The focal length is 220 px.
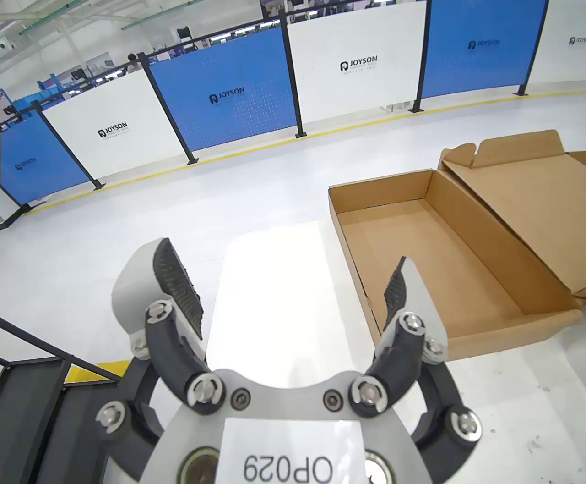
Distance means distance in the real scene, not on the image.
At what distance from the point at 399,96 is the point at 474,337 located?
2920 mm

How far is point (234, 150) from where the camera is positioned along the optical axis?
2528 mm

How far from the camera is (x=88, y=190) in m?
2.617

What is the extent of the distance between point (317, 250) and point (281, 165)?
188.4cm

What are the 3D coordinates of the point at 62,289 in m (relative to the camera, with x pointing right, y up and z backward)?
(-1.635, -0.326, -1.532)

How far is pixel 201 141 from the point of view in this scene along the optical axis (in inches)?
95.18

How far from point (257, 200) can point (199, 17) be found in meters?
2.677

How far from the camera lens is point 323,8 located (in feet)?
5.681

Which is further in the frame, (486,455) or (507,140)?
(507,140)

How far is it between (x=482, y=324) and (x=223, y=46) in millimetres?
2595

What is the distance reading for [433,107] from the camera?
239.1cm

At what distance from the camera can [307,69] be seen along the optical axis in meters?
2.071

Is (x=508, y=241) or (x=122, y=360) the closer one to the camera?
(x=508, y=241)

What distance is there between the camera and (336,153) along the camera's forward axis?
2062mm

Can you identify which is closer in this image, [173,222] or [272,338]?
[272,338]

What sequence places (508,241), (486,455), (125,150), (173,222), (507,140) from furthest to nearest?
(125,150) → (173,222) → (507,140) → (508,241) → (486,455)

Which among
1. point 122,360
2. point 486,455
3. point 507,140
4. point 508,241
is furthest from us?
point 122,360

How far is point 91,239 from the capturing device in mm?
1884

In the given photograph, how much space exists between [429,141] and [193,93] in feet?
7.461

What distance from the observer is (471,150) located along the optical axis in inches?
15.80

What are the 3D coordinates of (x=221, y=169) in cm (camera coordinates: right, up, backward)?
(-63.8, 80.2, -229.4)

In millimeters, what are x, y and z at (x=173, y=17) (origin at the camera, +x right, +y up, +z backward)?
(-1352, 2836, -2484)

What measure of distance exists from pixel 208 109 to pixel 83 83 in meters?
1.194
